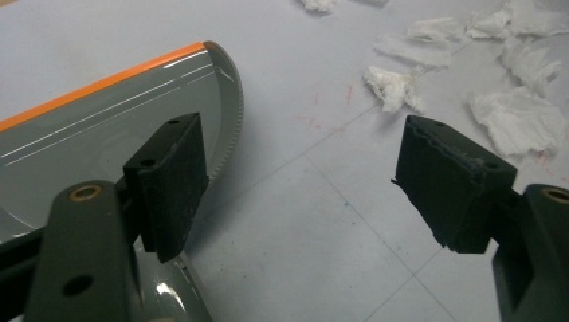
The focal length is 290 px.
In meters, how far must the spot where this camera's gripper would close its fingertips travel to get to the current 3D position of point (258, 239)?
0.07

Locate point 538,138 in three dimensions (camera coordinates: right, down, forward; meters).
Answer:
(0.162, -0.014, 0.184)

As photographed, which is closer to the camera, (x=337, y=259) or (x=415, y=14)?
(x=337, y=259)

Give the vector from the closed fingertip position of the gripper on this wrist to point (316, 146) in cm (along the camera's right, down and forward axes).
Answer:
(1.6, -0.5, 8.3)

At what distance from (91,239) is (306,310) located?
11.3 centimetres

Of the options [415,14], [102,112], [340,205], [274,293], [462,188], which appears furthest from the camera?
[415,14]

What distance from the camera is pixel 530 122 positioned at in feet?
0.62

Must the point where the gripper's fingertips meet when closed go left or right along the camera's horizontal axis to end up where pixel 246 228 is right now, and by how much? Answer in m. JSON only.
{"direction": "left", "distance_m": 0.026}

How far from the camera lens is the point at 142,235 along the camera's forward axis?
0.08 metres

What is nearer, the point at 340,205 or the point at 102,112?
the point at 340,205

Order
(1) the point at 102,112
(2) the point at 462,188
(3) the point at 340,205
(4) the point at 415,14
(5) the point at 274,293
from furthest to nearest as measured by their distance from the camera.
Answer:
(4) the point at 415,14, (1) the point at 102,112, (3) the point at 340,205, (5) the point at 274,293, (2) the point at 462,188

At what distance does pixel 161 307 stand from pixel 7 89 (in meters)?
0.22

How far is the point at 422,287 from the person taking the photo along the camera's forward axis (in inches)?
5.80

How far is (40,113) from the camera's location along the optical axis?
20.3cm

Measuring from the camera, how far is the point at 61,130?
0.20m

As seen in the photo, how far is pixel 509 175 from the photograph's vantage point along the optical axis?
73mm

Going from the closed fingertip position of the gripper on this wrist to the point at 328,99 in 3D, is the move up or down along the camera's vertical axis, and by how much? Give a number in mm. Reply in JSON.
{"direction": "up", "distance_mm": 40}

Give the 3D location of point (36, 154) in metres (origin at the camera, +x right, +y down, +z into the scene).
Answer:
(-0.162, -0.004, 0.189)

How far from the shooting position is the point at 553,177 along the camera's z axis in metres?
0.17

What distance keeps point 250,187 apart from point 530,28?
0.26m

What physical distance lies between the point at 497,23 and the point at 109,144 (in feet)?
1.02

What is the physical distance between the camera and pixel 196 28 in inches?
9.91

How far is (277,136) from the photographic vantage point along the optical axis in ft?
0.64

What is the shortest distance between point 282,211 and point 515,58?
213 millimetres

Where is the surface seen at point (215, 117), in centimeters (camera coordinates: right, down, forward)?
(-4.8, -3.0, 20.1)

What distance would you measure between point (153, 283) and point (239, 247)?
4.6 centimetres
